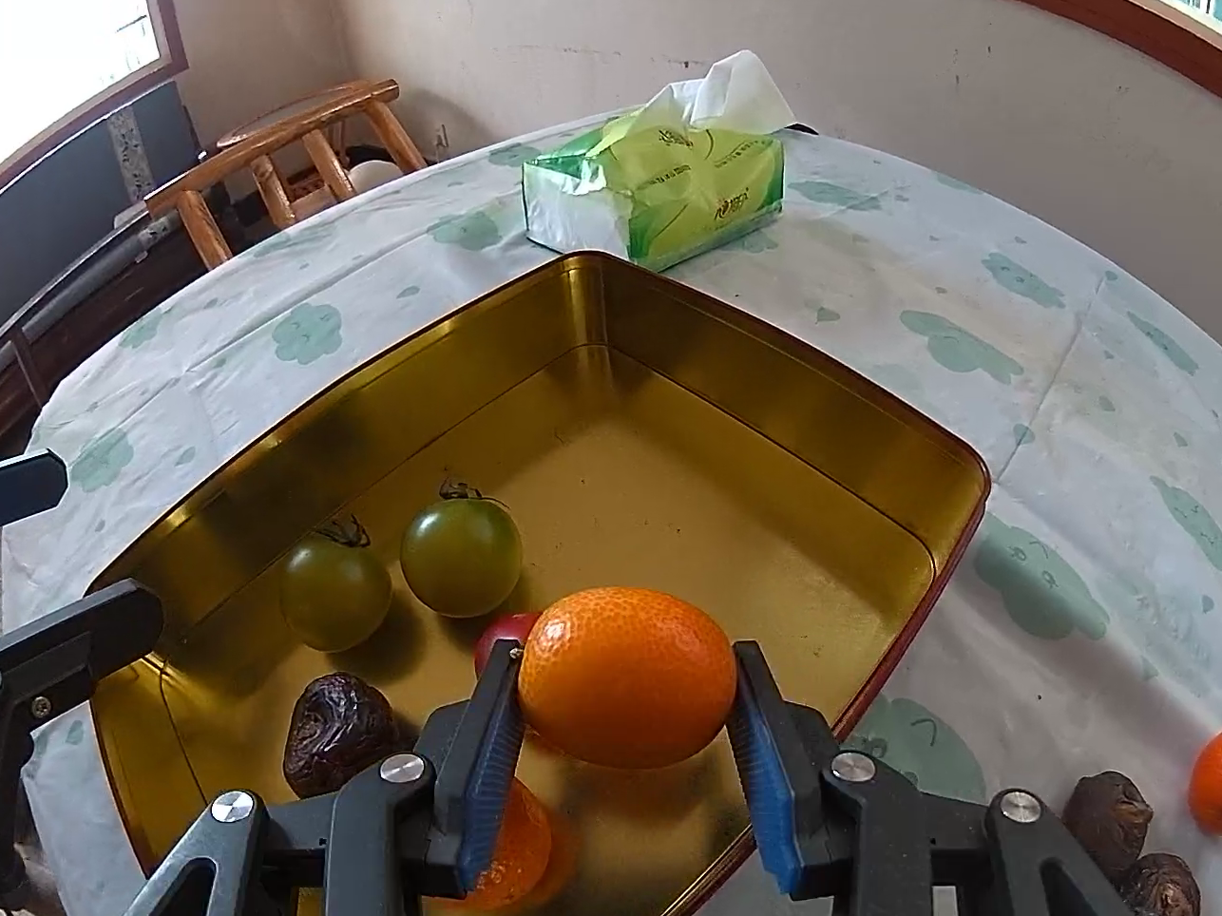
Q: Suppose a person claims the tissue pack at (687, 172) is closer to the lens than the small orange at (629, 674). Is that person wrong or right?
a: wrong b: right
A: a
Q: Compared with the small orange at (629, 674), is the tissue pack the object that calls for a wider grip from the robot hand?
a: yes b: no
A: a
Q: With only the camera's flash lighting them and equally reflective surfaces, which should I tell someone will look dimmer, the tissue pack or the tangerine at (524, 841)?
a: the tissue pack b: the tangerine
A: a
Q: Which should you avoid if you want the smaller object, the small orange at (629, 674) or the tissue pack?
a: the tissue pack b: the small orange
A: a
